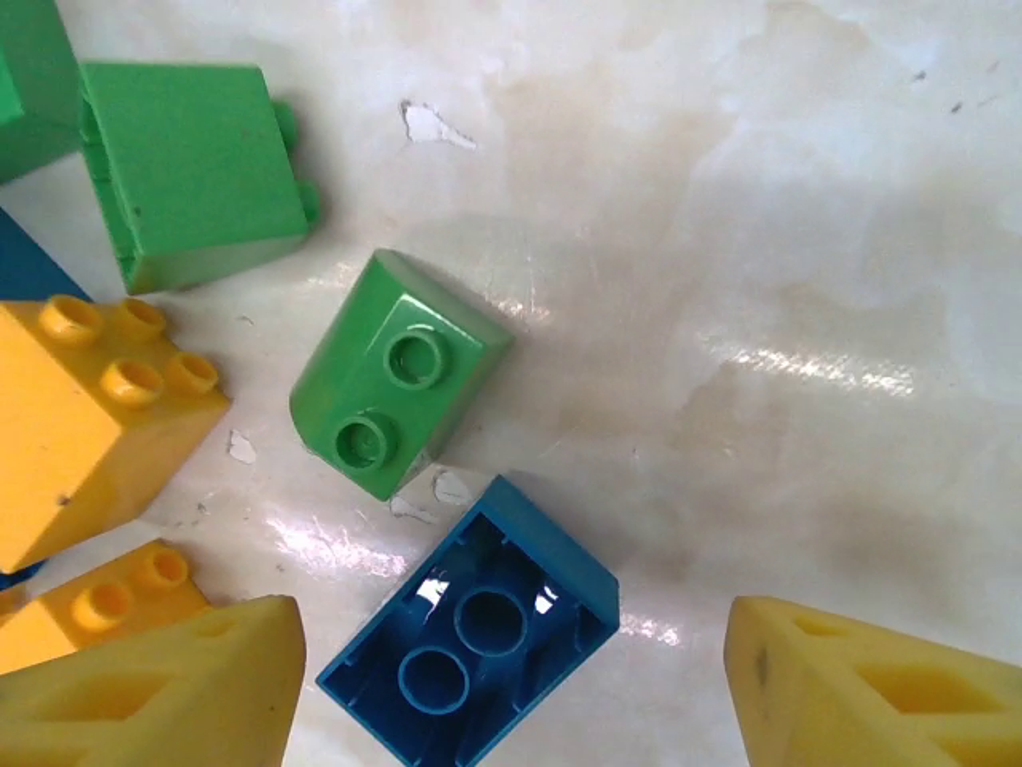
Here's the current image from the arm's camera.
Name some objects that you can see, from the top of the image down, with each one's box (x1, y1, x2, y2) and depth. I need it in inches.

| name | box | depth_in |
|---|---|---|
| green toy brick | [0, 0, 78, 184] | 4.8 |
| green toy brick | [80, 62, 318, 294] | 4.1 |
| blue toy brick | [0, 209, 91, 300] | 5.2 |
| green toy brick | [291, 251, 513, 500] | 3.7 |
| yellow toy brick | [0, 296, 230, 572] | 4.1 |
| blue toy brick | [318, 476, 620, 767] | 4.6 |
| yellow toy brick | [0, 540, 209, 674] | 5.1 |

